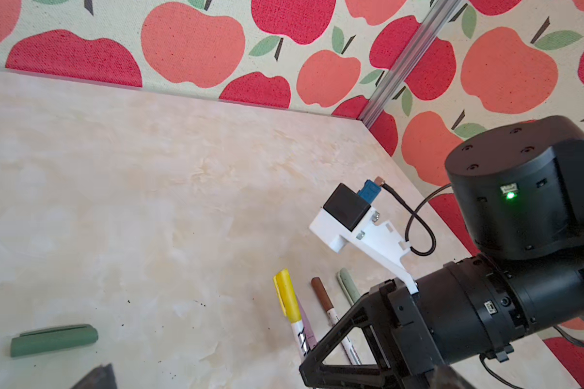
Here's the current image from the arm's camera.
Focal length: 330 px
0.07 m forward along the gripper axis — would that still leave it short of the yellow cap near (284, 281)? True or false?
true
0.06 m forward along the gripper axis — would that still leave it short of the stubby dark green plastic cap near (61, 337)? True or false?
true
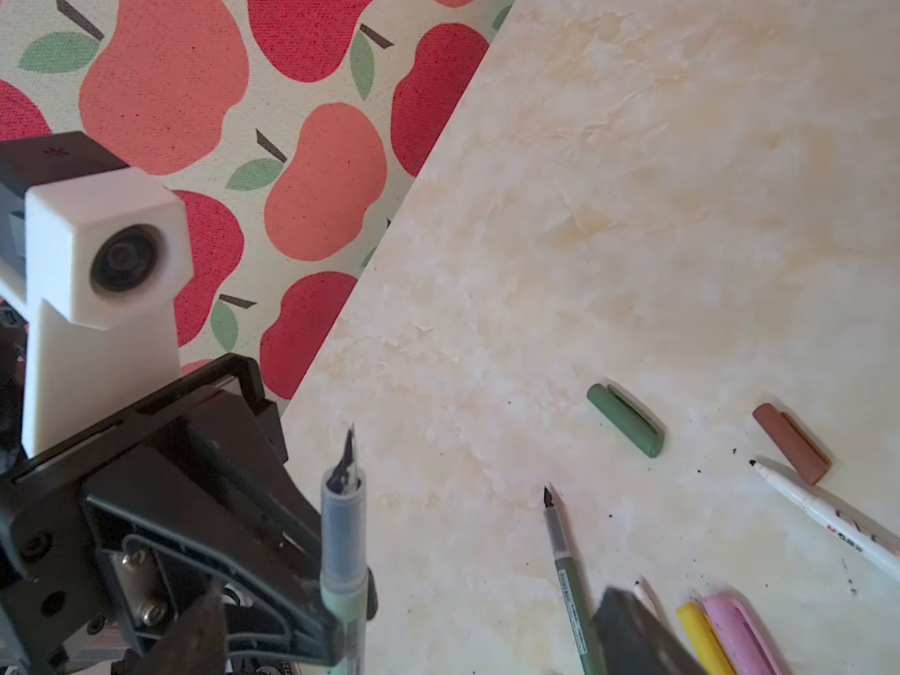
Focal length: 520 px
0.1 m forward along the gripper axis — would that still leave it short of the sage green pen near (568, 572)? True or false?
true
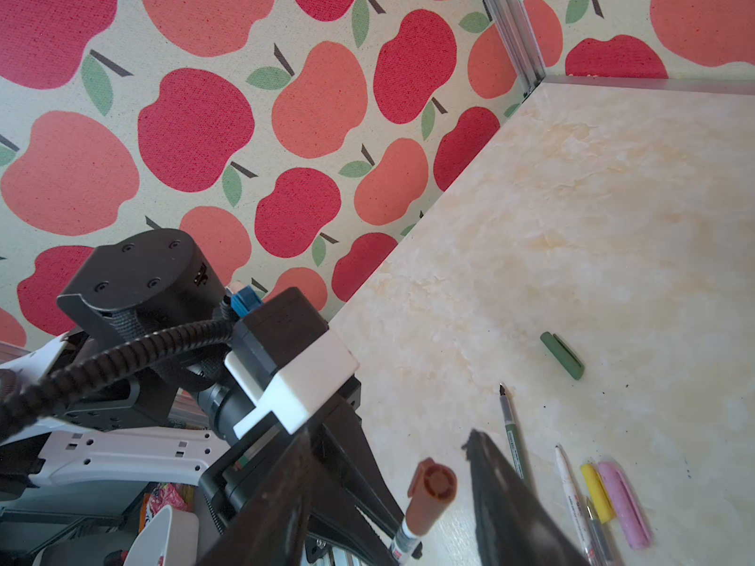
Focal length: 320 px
0.42 m forward along the gripper axis — would that still leave it short of the dark green pen near (505, 402)? True or false?
false
